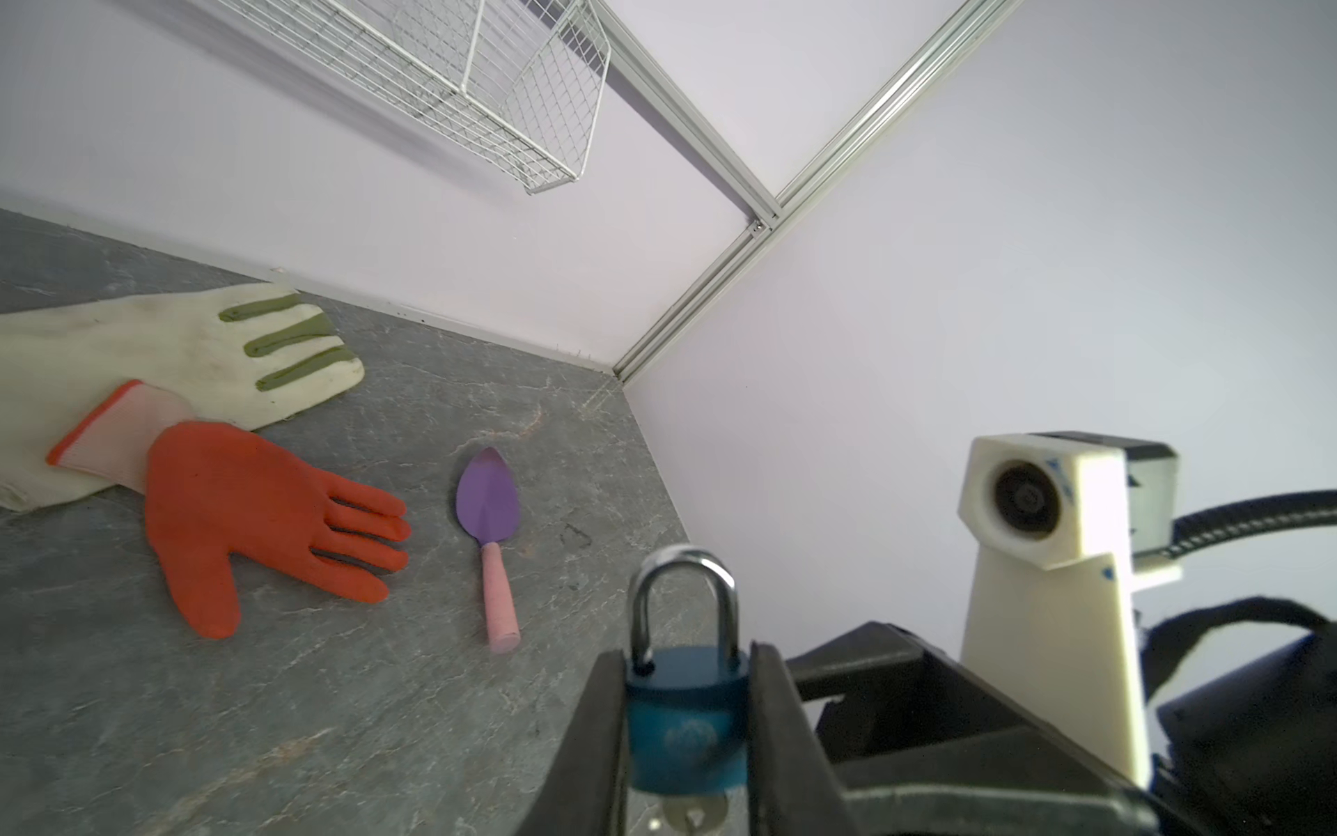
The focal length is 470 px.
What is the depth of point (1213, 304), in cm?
50.1
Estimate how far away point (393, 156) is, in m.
0.48
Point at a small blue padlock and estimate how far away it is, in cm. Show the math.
Pixel: (684, 683)
Endpoints: (627, 670), (747, 670)
Size in pixels = 747 − 627 = 120 px
Physical size ≈ 2.2 cm
Depth = focal length × physical size ÷ size in pixels = 470 × 2.2 ÷ 120 = 8.6 cm
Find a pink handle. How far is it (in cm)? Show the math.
Pixel: (503, 628)
Endpoints: (490, 542), (506, 652)
Size in pixels = √((506 − 490)² + (652 − 542)²) = 111 px
Physical size ≈ 10.2 cm
Depth = focal length × physical size ÷ size in pixels = 470 × 10.2 ÷ 111 = 43.2 cm
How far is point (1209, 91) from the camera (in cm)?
51.9
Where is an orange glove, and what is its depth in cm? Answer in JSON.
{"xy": [234, 494], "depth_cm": 33.4}
